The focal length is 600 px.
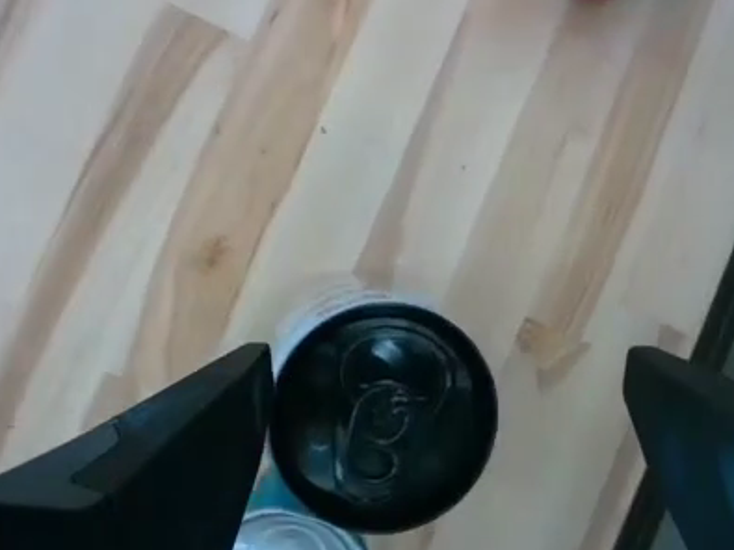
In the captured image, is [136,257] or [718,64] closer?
[136,257]

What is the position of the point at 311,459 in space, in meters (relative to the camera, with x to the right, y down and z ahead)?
(-0.012, 0.042, 0.137)

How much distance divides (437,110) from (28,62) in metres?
0.187

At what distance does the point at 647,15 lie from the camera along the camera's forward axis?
306 mm

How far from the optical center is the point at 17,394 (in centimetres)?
27.8

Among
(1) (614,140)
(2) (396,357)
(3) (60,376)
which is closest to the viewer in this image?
(2) (396,357)

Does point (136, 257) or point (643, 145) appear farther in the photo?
point (643, 145)

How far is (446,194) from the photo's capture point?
298 mm

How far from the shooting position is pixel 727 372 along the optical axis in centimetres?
32.2

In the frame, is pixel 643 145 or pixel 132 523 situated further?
pixel 643 145

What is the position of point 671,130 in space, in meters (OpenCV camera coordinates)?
(0.162, -0.077, 0.311)

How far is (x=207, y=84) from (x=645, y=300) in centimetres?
24.7

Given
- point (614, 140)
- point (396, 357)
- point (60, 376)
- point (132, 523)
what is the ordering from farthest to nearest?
point (614, 140), point (60, 376), point (396, 357), point (132, 523)

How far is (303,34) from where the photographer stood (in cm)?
28.5

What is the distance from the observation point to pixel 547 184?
30.4cm

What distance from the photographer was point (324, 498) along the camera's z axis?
5.42 inches

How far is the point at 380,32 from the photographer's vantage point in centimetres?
29.0

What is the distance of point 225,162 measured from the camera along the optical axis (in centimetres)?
28.4

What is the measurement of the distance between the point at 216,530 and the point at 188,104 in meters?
0.235

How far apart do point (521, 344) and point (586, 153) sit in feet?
0.343

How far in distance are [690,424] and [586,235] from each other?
23.7 centimetres

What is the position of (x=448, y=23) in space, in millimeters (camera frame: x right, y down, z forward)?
(41, -124, 294)
